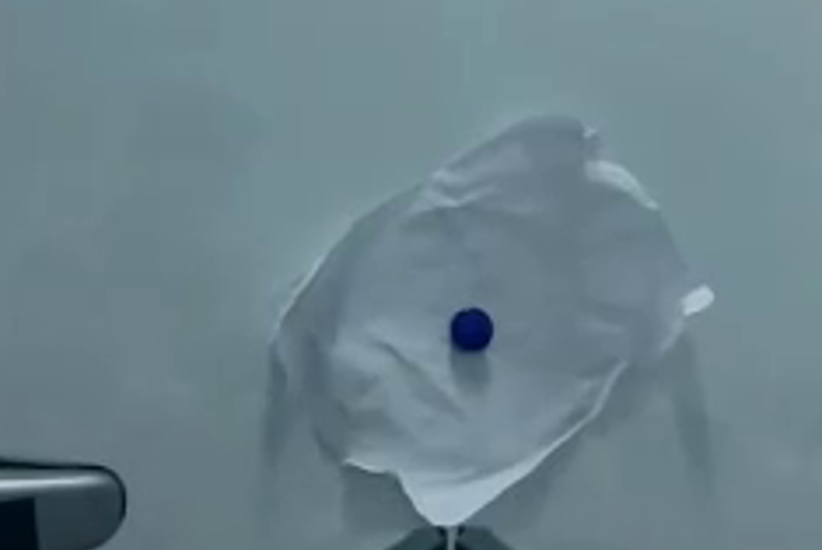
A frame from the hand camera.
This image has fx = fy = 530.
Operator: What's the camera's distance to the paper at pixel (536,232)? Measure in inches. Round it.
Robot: 15
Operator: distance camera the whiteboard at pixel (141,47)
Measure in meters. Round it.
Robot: 0.36
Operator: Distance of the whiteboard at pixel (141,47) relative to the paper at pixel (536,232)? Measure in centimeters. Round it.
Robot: 34
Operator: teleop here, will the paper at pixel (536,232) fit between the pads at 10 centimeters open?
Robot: No
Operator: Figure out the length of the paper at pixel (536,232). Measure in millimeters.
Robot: 292
